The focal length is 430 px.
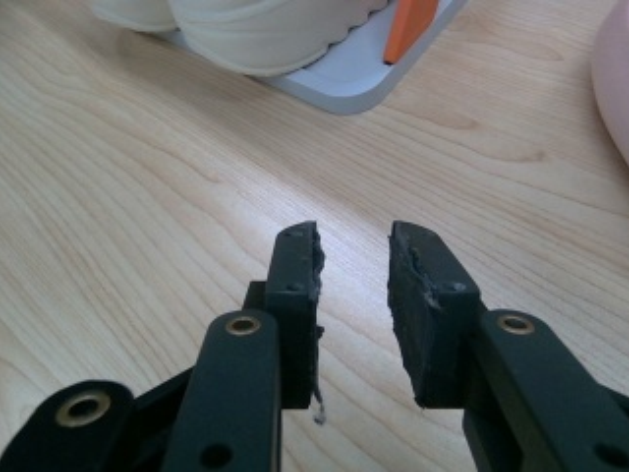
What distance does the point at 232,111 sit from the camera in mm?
238

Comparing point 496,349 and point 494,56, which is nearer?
point 496,349

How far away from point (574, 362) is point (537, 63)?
7.71 inches

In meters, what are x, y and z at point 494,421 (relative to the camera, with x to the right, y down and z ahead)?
(0.029, 0.030, 0.069)

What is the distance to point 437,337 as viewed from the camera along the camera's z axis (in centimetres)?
7.5

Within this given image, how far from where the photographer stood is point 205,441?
49 mm

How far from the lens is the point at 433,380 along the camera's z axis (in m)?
0.078

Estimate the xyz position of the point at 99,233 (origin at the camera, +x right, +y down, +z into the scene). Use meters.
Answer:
(-0.109, -0.002, 0.217)

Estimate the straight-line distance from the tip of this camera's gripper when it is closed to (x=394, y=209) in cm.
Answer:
8.2

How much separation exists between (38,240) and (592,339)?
0.256 metres

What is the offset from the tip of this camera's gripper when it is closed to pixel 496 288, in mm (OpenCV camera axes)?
(60, 14, 51)

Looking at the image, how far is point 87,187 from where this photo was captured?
9.21 inches

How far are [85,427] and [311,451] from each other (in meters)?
0.113

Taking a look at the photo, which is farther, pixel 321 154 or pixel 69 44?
pixel 69 44

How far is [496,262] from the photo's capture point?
168 mm

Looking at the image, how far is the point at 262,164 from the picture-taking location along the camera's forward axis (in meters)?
0.216

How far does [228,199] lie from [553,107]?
0.159 meters

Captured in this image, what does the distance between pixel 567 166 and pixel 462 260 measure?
0.208 ft

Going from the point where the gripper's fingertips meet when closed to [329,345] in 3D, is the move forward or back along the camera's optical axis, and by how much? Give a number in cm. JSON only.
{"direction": "forward", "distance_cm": 5.4}

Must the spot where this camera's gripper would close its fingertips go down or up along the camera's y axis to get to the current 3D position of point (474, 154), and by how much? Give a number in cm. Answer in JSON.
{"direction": "up", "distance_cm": 4.4}

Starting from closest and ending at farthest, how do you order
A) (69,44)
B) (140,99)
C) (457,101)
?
(457,101)
(140,99)
(69,44)

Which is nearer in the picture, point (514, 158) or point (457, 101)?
point (514, 158)

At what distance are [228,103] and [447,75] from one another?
0.119 metres

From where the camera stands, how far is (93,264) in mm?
209

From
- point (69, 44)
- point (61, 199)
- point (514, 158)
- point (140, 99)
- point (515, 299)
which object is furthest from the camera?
point (69, 44)

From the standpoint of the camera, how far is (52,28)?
32.0 centimetres

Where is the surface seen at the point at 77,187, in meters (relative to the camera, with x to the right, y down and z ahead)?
(-0.130, -0.027, 0.236)
